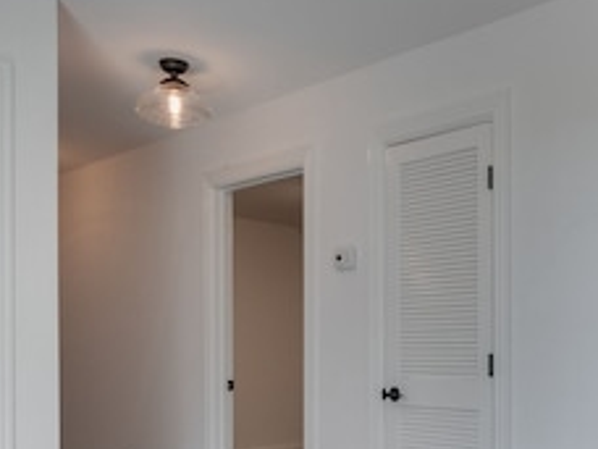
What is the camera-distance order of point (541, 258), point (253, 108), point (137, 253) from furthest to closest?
point (137, 253) → point (253, 108) → point (541, 258)

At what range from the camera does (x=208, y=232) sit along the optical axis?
4.58m

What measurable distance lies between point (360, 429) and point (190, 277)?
5.29 feet

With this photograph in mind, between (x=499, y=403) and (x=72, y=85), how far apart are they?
2696 mm

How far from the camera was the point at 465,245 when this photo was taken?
3106mm

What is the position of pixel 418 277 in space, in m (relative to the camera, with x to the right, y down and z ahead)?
(0.53, 0.23, 3.30)

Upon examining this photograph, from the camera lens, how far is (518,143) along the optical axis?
2907 millimetres

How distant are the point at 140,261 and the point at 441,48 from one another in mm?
2643

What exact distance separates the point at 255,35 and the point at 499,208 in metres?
1.28

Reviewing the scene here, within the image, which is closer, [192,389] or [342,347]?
[342,347]

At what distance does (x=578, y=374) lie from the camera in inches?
101

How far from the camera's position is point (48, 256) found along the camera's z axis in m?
3.09

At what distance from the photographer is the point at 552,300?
2.69 metres

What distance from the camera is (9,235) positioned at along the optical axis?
3.01m

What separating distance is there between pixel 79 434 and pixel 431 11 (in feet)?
13.3

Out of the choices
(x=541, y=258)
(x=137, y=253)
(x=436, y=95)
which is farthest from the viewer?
(x=137, y=253)

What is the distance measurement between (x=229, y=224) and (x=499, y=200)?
6.76ft

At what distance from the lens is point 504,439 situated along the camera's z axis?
2784 millimetres

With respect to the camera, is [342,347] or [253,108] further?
[253,108]

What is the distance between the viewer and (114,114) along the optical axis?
4.68 metres

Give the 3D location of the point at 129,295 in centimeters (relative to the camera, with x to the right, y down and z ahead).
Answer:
(-105, 49, 526)

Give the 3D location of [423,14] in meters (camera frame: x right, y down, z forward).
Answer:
(0.51, -0.82, 3.09)
